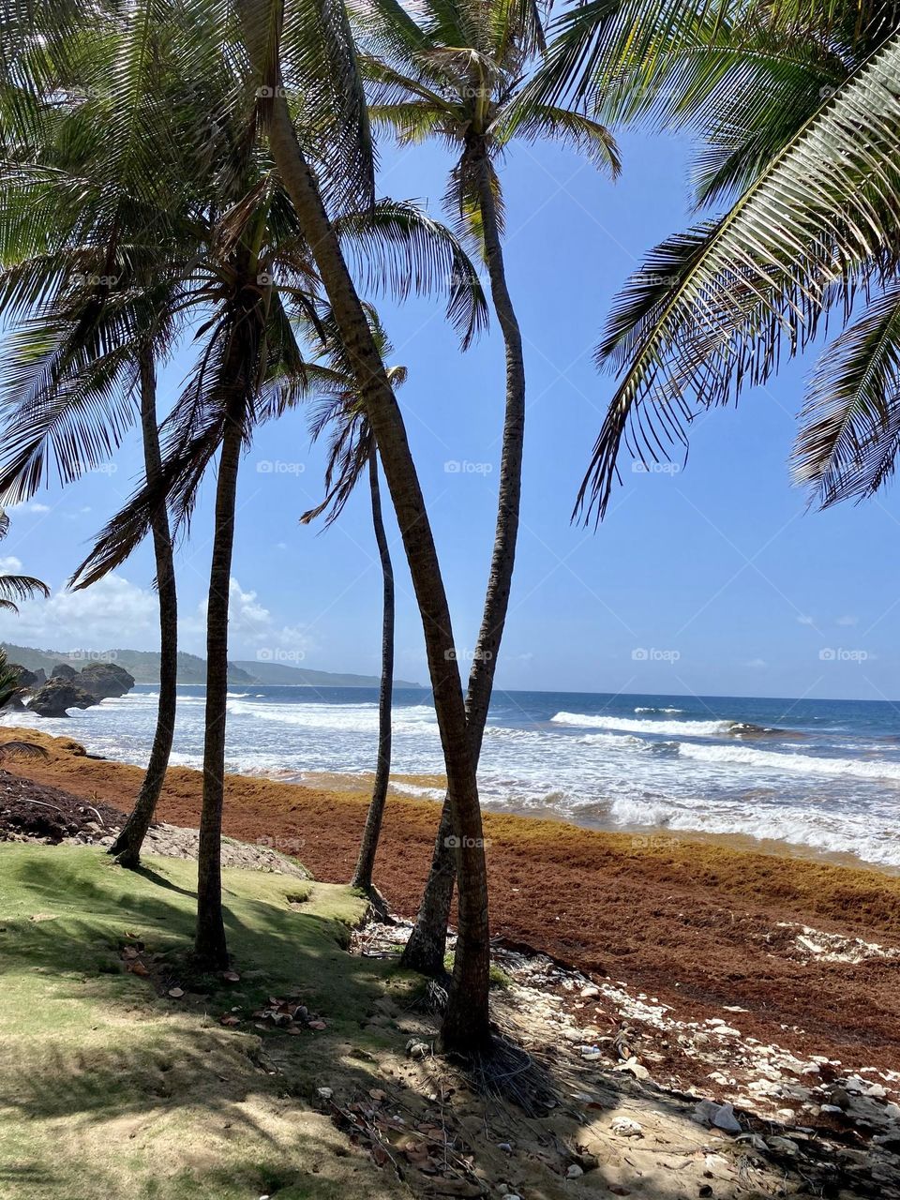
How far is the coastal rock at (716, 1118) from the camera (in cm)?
436.3
